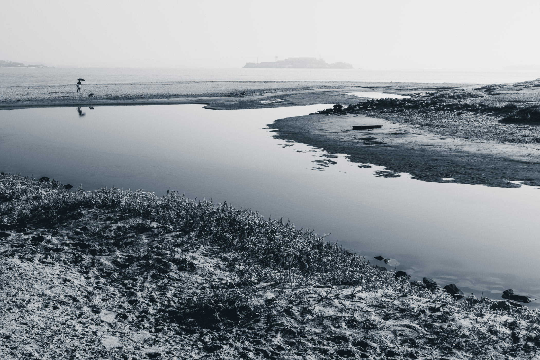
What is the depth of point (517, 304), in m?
6.234
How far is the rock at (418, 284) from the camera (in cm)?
673.0
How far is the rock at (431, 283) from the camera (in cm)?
680.1
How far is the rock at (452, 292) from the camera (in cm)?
658.2
